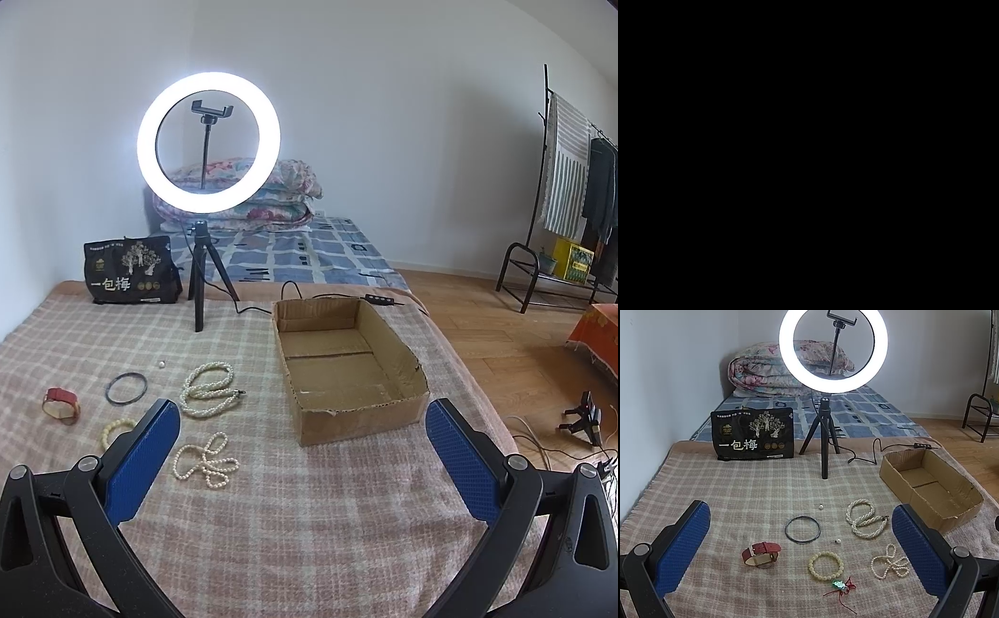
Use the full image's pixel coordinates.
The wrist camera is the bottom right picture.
Query: How far is the point at [823, 523] from me, looking through this camera?
(A) 68.7 cm
(B) 43.0 cm
Result: (B)
Query: distance camera the point at [743, 445]
(A) 27.1 cm
(B) 280.5 cm
(C) 128.8 cm
(D) 59.1 cm
Result: (D)
Query: Please tell me the depth of the point at [657, 359] as seen from the camera.
(A) 14.1 cm
(B) 25.6 cm
(C) 46.7 cm
Result: (C)
